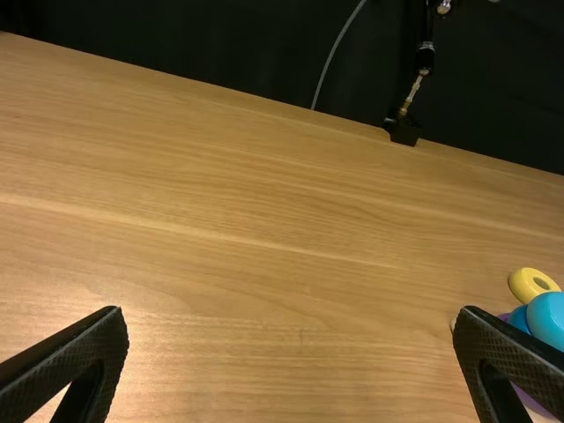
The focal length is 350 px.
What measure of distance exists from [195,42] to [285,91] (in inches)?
7.11

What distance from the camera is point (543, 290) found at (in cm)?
34.2

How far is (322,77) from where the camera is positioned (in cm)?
63.7

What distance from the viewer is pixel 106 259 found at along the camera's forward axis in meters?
0.26

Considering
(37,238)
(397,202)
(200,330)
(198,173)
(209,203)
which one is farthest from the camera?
(397,202)

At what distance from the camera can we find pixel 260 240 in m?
0.32

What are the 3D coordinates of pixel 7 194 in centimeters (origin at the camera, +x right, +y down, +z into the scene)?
(-22.8, -1.3, 28.1)

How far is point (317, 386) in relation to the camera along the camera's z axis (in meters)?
0.23

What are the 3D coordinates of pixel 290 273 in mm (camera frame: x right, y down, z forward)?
(5, 55, 298)

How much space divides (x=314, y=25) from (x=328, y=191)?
34.2 cm

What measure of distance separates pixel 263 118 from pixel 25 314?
0.39m

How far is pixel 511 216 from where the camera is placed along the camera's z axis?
1.624 feet

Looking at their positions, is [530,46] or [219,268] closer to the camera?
[219,268]

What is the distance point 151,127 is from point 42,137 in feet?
0.37

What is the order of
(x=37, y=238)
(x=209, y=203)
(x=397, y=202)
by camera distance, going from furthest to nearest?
(x=397, y=202) > (x=209, y=203) > (x=37, y=238)

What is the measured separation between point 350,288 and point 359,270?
27 millimetres

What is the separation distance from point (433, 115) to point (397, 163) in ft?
0.87

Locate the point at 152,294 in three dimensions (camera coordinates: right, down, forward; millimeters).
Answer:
(-95, 61, 246)

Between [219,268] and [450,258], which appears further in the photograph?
[450,258]

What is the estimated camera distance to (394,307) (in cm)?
30.0

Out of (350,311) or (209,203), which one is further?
(209,203)

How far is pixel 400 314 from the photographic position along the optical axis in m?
0.30

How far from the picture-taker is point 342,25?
1.928 feet
